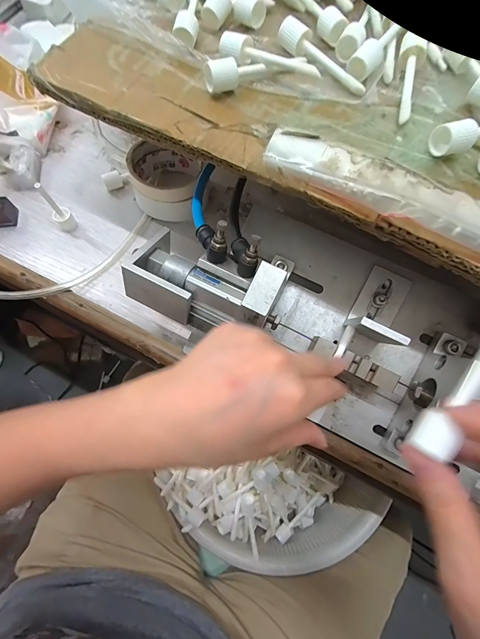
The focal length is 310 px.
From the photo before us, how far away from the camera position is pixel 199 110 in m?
0.227

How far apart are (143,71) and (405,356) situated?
0.321 m

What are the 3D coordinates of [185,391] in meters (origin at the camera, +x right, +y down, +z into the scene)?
(-0.030, 0.039, 0.166)

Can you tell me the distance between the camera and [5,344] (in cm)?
98.1

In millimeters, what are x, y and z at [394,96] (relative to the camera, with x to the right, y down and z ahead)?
(115, -166, 228)

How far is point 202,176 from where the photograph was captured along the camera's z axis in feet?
0.900

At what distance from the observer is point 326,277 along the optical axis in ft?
0.919

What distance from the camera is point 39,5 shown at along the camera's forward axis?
1.436ft

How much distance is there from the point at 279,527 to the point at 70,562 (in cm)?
26.7

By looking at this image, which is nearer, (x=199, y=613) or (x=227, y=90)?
(x=227, y=90)

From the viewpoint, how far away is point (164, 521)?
39.4cm

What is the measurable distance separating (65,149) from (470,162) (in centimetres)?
44.3

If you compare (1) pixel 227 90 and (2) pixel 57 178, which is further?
(2) pixel 57 178

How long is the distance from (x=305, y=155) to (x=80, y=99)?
181mm

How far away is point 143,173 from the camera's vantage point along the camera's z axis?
36.5 cm

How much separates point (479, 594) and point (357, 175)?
0.685 ft

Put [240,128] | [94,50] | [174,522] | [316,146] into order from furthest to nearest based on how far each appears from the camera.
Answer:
[174,522] > [94,50] > [240,128] > [316,146]

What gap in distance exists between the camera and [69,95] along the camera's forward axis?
0.235 meters

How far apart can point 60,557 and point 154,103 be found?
0.455 meters

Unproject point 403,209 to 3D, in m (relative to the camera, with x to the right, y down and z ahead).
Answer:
(0.094, -0.063, 0.176)

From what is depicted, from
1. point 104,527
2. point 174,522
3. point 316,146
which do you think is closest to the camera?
point 316,146

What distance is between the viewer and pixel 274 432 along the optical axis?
166 mm
